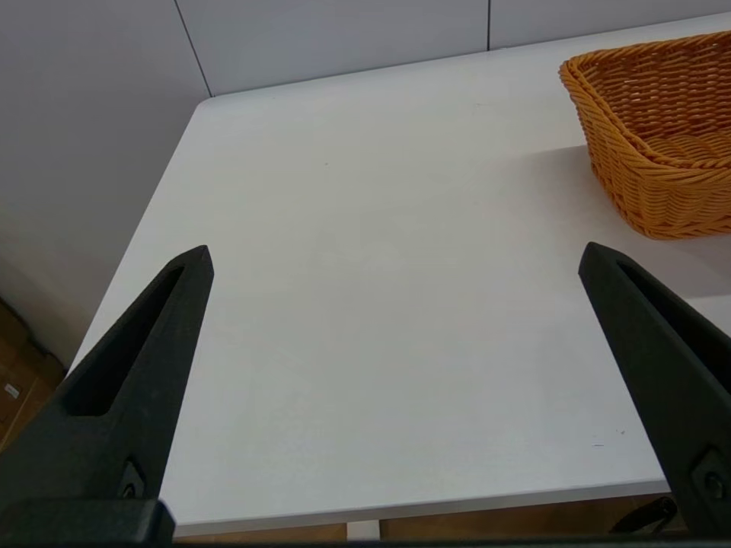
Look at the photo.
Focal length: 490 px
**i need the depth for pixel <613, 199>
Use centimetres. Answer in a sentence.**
Pixel <613, 199> has a depth from the camera of 40.8 cm.

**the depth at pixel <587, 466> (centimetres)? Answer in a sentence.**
The distance from the camera to pixel <587, 466> is 26.7 cm.

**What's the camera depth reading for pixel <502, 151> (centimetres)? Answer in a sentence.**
In this image, the depth of pixel <502, 151> is roughly 49.7 cm.

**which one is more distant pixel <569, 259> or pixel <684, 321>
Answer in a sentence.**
Of pixel <569, 259> and pixel <684, 321>, the one sitting further away is pixel <569, 259>.

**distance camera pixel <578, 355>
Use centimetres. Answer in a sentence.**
Along the camera's viewing axis, pixel <578, 355> is 31.7 cm out.

